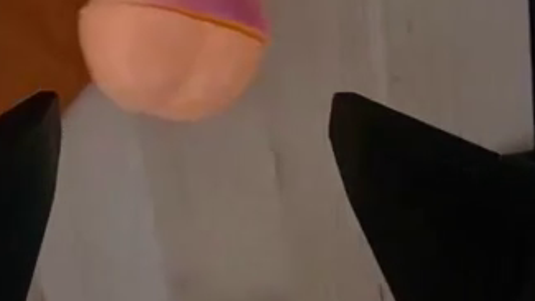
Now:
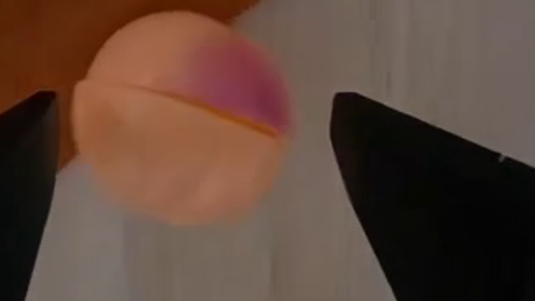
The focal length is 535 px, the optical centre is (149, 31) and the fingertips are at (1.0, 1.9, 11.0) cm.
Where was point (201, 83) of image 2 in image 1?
out of view
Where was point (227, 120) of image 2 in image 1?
[210, 24]
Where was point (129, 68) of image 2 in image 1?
out of view
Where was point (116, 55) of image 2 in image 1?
out of view
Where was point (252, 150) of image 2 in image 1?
[231, 46]
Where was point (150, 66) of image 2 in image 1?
out of view
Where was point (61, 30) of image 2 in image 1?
out of view
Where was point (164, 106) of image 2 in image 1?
[152, 15]
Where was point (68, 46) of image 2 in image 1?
out of view
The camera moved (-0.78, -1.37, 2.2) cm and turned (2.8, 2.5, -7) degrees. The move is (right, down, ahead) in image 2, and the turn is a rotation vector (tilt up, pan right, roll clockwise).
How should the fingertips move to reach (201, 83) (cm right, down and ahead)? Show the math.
Match in image 1: out of view, so can't triangulate
Estimated depth: about 11.9 cm
Right of the camera = (x - centre x) * depth / focal length = (201 - 149) * 11.9 / 535 = 1.2 cm
Down from the camera = (y - centre y) * depth / focal length = (83 - 31) * 11.9 / 535 = 1.2 cm
From the fingertips = (right, down, depth) - fingertips = (1.2, 1.2, 11.9) - (1.0, 1.9, 11.0) = (0.2, -0.7, 0.9) cm
If I closed now, would that point be between the fingertips? maybe
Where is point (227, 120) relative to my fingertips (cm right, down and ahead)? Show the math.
Match in image 1: (210, 24)
Lens distortion: small
Corrected for the turn = (210, 24) rotated by (-2.8, -2.5, 7) degrees = (185, 56)
Parallax in y = 56 - 120 = -64 px
Pixels from centre = 56 - 31 = 25 px
Depth = (focal length * move down - pixels from centre * move ahead) / parallax = (535 * (-1.37) - 25 * 2.2) / (-64) = (-732.95 - 55) / (-64) = -787.95 / (-64) = 12.3 cm
Right of the camera = (x - centre x) * depth / focal length = (227 - 149) * 12.3 / 535 = 1.8 cm
Down from the camera = (y - centre y) * depth / focal length = (120 - 31) * 12.3 / 535 = 2.0 cm
From the fingertips = (right, down, depth) - fingertips = (1.8, 2.0, 12.3) - (1.0, 1.9, 11.0) = (0.8, 0.1, 1.3) cm
If I closed now, would that point be between the fingertips? maybe
